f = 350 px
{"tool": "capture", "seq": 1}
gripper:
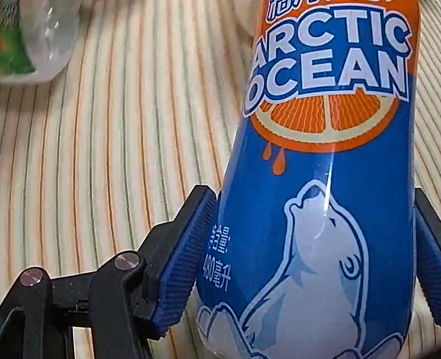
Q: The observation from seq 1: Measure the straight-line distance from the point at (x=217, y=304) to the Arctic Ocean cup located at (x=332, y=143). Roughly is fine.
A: 5 cm
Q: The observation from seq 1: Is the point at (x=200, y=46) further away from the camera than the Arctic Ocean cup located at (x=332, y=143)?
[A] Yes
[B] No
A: A
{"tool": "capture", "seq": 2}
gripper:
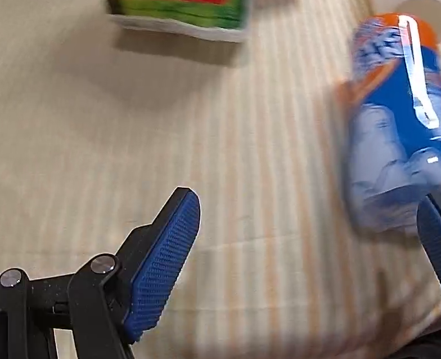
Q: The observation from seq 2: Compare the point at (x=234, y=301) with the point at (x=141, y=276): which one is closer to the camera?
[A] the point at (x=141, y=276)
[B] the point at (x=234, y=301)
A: A
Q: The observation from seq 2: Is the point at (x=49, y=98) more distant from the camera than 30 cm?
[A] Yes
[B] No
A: B
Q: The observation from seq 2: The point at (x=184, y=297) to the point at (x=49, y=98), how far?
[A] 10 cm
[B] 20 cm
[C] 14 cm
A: C
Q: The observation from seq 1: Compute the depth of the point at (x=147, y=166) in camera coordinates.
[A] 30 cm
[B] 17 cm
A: B
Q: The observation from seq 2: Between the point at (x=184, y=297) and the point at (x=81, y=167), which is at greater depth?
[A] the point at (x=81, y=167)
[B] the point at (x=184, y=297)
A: A
